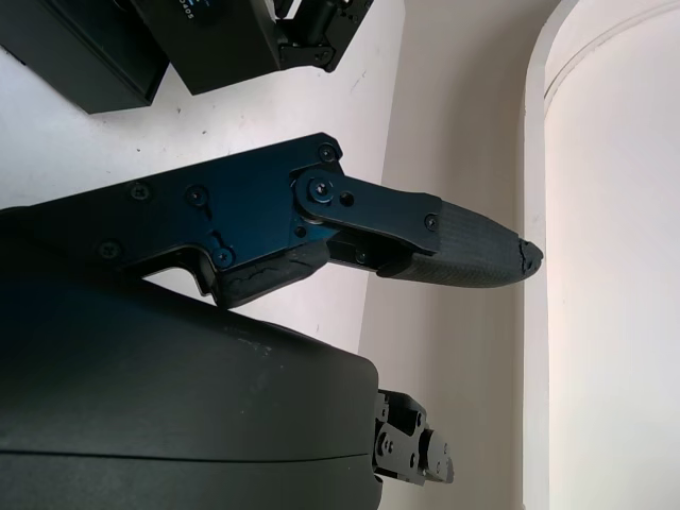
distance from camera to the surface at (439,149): 100.0cm
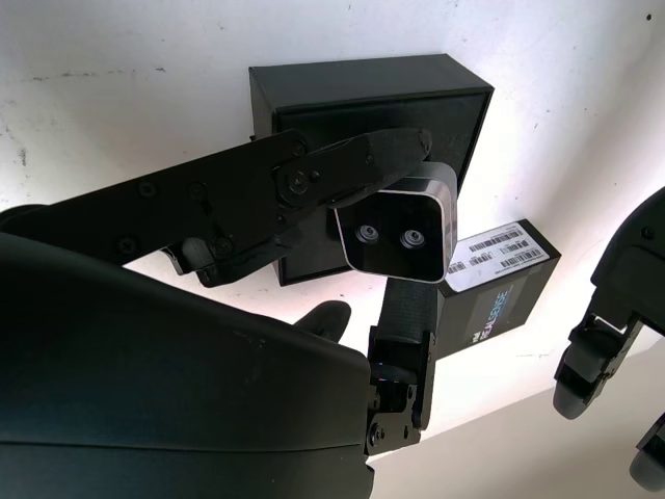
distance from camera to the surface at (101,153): 15.5cm
